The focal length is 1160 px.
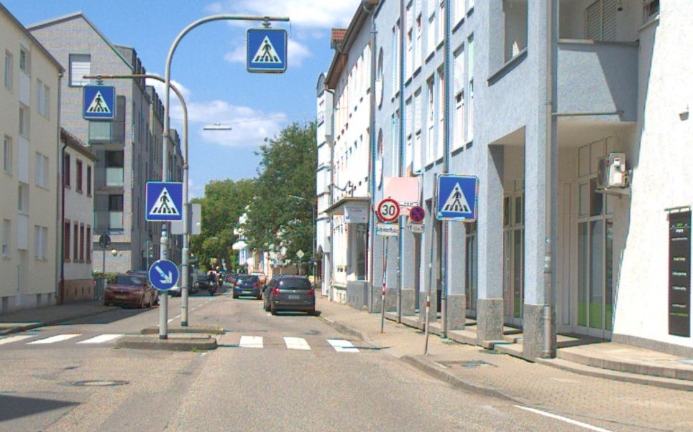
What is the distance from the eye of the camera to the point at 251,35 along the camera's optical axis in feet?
77.7

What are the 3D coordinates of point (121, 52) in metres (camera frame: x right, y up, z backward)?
(-15.42, 10.68, -80.15)

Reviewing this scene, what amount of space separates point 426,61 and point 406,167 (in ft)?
15.4

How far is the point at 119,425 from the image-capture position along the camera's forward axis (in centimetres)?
1171

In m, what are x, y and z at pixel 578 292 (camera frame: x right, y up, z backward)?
(4.74, -1.49, -23.71)

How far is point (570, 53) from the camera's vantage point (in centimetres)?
1972

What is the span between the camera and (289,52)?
23737 mm

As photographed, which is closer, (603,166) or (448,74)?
(603,166)

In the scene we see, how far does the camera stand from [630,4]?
2039 cm

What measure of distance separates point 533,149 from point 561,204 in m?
4.33

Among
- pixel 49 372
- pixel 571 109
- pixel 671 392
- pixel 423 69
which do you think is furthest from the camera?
pixel 423 69

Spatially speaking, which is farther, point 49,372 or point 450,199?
point 450,199

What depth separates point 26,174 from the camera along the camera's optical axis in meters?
43.1

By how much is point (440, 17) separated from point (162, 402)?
18.1 meters

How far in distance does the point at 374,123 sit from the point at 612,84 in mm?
23895

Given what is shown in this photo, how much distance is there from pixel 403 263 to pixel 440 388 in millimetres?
19274

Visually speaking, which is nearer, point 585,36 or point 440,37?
point 585,36

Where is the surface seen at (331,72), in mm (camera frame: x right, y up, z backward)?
(-768, 7002, -59899)

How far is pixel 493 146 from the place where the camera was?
23477mm

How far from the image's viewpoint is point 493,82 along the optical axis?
23249 millimetres

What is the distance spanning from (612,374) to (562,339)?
18.4 ft

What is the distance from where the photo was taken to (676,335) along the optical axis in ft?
59.0

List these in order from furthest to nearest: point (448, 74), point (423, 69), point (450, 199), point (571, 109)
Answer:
point (423, 69), point (448, 74), point (450, 199), point (571, 109)
